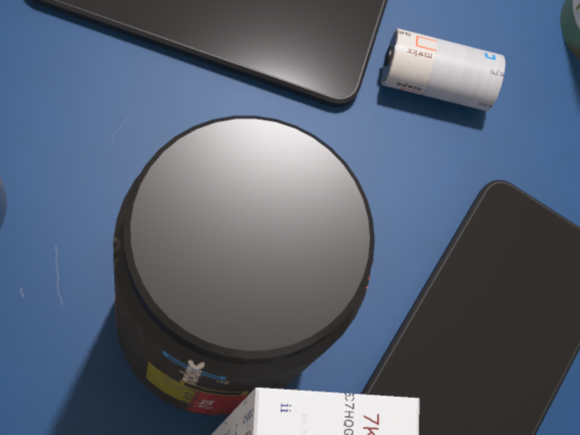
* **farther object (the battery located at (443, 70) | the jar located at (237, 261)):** The battery
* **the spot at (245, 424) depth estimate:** 10.4 inches
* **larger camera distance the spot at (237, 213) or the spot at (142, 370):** The spot at (142, 370)
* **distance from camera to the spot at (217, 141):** 12.1 inches
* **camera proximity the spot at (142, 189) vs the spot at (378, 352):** The spot at (142, 189)
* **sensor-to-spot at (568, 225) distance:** 18.0 inches
